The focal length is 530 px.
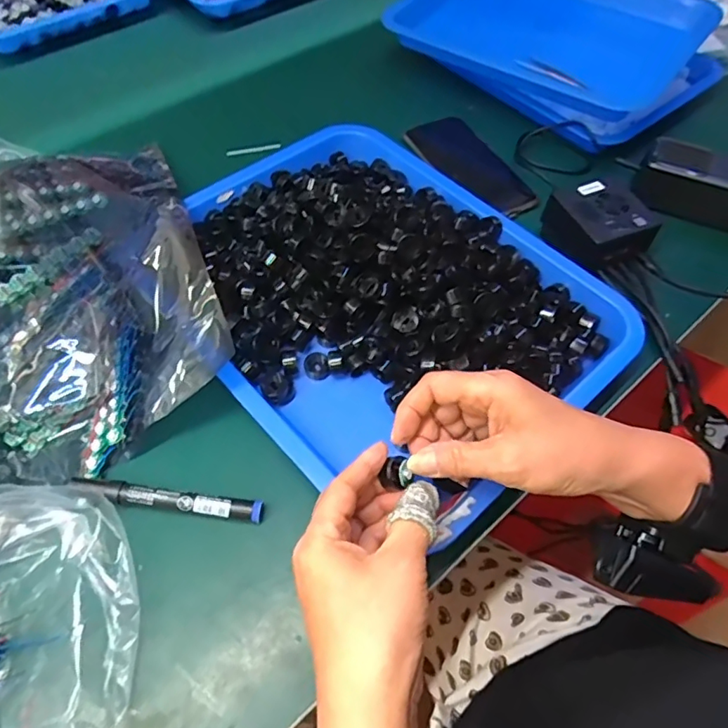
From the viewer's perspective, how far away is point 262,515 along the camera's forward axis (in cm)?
37.5

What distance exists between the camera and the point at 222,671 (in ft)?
1.071

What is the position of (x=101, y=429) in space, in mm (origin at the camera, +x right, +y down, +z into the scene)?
(-198, 50, 402)

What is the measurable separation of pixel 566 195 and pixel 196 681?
0.493 metres

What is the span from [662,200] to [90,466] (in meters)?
0.584

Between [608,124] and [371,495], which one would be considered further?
[608,124]

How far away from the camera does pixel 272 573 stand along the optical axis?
0.358 meters

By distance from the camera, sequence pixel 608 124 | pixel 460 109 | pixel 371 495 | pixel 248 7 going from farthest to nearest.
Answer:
pixel 248 7 > pixel 460 109 > pixel 608 124 > pixel 371 495

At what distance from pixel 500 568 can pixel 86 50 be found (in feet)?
2.562

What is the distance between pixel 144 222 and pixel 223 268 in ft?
0.261

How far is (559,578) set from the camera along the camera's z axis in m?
0.532

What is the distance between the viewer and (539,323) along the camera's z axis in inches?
17.54

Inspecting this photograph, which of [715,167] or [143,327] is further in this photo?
[715,167]

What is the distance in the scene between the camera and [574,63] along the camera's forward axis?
710 mm

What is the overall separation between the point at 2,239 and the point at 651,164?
0.599 meters

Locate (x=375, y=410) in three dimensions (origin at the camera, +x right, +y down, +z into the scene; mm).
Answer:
(9, 37, 424)

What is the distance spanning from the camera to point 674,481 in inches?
11.82

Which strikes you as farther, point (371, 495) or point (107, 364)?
point (107, 364)

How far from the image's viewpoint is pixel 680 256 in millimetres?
563

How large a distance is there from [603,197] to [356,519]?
378 millimetres

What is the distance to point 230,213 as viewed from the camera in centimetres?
50.0

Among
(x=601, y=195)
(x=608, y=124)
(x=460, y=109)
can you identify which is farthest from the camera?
(x=460, y=109)

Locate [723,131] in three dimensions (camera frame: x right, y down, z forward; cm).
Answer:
(43.9, -28.4, 65.1)
